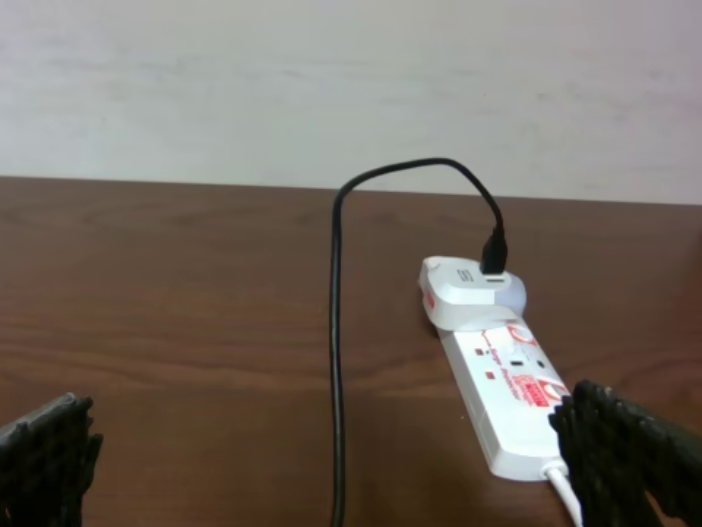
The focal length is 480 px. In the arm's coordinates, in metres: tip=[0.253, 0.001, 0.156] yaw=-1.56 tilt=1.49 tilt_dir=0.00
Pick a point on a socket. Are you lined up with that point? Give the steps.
Socket: at (509, 403)
Where the gripper would land if lowered straight down: below the picture
Gap right in the picture ≈ 0.125 m
Gap up in the picture ≈ 0.144 m
Picture right, in the arm's axes = (cos(yaw), sin(yaw)) = (cos(-1.56), sin(-1.56)) = (0.011, -1.000)
Picture up, in the arm's axes = (-sin(yaw), cos(yaw)) = (1.000, 0.011)
Move = gap right × picture right + gap up × picture up = 0.125 × (0.011, -1.000) + 0.144 × (1.000, 0.011) = (0.145, -0.123) m
New position = tip + move = (0.253, 0.001) + (0.145, -0.123) = (0.398, -0.122) m
Length of the move = √(0.145² + (-0.123)²) = 0.190 m
Lined up (within 0.02 m)? 0.190 ≥ 0.02, so no
